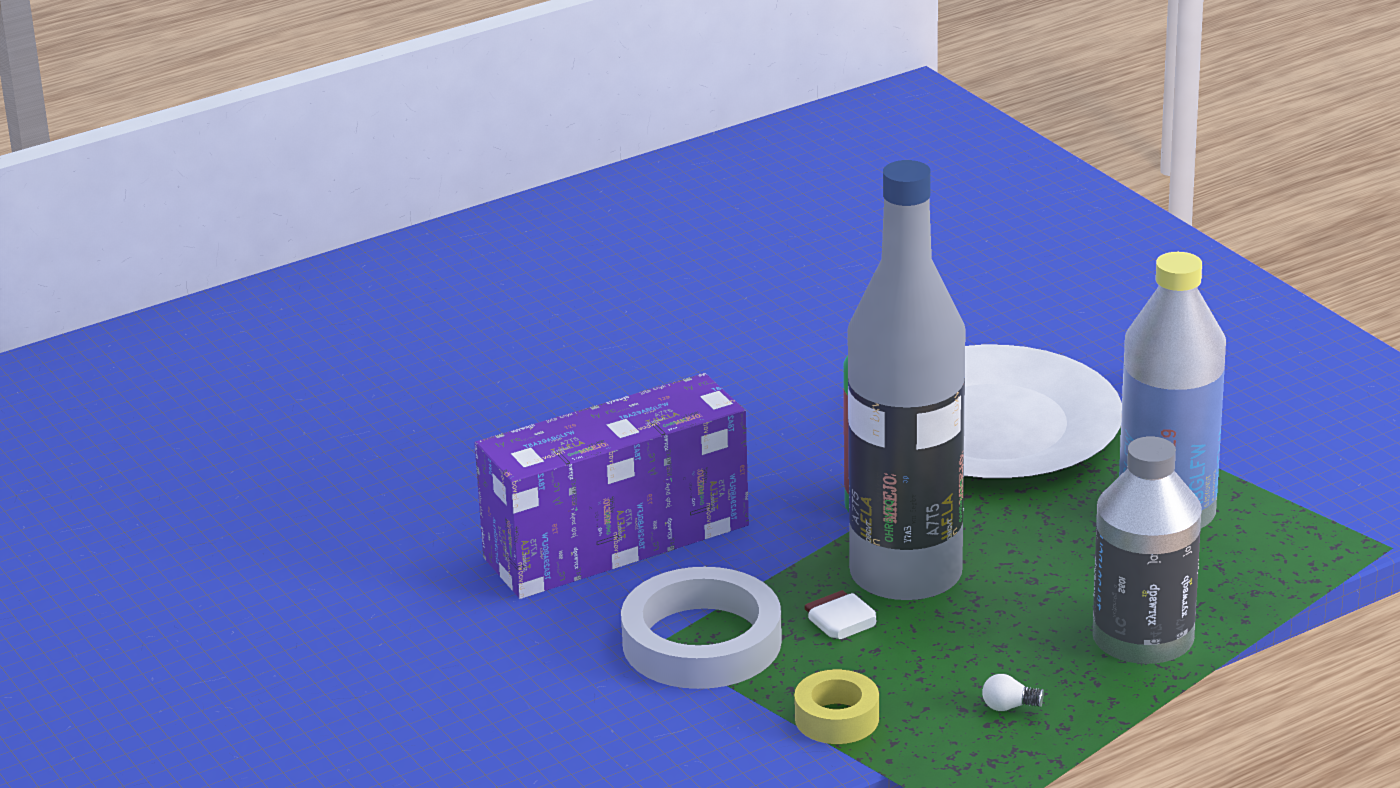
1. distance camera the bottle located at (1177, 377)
2.23 meters
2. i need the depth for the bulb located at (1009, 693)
2.11 meters
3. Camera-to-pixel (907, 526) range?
2.21 meters
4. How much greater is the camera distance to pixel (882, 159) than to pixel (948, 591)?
0.54 meters
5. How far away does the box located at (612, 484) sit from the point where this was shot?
2.24 meters
